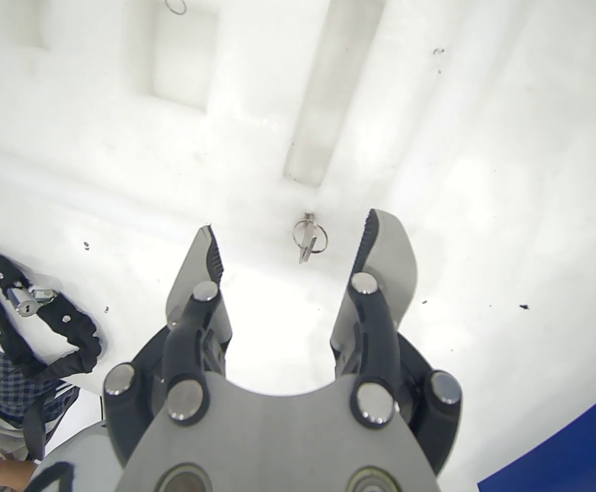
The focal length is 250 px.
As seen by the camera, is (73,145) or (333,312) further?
(333,312)

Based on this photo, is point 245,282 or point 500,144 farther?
point 245,282

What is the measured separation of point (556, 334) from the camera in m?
0.205

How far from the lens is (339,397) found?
0.206ft

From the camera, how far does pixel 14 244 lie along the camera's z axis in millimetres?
242

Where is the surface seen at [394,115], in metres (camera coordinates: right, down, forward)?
(0.047, -0.063, 0.118)

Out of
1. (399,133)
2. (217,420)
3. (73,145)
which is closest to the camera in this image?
(217,420)

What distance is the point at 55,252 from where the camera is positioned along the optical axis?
9.38 inches

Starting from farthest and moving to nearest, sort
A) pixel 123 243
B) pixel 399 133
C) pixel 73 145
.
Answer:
pixel 123 243 > pixel 73 145 > pixel 399 133

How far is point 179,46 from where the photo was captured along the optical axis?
0.115m

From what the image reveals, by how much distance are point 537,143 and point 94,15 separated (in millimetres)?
258

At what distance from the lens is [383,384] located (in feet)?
0.214

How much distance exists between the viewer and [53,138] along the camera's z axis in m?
0.145

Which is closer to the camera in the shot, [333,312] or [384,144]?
[384,144]

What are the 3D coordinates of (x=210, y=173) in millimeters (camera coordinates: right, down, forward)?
(-53, -44, 147)

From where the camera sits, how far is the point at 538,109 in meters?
0.128

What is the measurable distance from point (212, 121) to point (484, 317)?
0.248m

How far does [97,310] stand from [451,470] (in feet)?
1.621

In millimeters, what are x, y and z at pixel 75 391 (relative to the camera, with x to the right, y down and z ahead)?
(-643, 423, 695)

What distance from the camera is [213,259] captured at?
0.354 ft

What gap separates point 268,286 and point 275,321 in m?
0.041

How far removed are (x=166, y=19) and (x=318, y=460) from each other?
180 millimetres

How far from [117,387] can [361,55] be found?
155 millimetres
